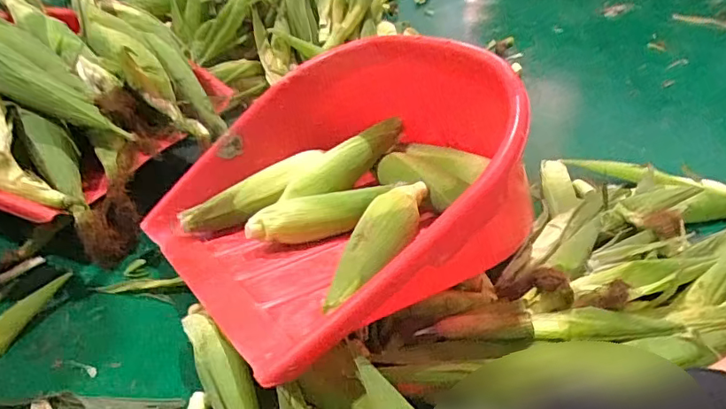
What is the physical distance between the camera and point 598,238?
692 millimetres

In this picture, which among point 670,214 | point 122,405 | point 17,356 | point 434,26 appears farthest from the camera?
point 434,26

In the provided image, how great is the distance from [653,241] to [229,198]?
1.905 ft

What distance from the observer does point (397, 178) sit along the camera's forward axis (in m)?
0.78

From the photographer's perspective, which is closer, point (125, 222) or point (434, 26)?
point (125, 222)

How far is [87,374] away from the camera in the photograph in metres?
0.61

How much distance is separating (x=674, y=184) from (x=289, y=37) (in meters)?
0.80

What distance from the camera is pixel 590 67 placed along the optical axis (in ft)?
4.24

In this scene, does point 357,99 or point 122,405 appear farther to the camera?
point 357,99

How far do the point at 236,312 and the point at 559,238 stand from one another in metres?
0.43

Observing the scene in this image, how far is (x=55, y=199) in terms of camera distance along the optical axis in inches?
27.75

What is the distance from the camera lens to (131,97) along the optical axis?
2.745ft

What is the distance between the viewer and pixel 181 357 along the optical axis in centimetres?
62.9

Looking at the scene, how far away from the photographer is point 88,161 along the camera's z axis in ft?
2.58

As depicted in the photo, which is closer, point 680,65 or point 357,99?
point 357,99

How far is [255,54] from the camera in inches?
48.17

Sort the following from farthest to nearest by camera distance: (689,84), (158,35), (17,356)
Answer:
(689,84), (158,35), (17,356)

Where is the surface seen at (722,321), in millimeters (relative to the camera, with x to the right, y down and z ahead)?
(397, 129, 583)

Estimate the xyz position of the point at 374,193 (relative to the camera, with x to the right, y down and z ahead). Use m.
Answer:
(0.016, -0.016, 0.753)

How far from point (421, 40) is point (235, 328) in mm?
442

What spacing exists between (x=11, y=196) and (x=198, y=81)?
1.224 ft

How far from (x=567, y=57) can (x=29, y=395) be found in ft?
4.25

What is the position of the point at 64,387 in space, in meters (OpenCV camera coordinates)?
(-0.337, 0.206, 0.598)
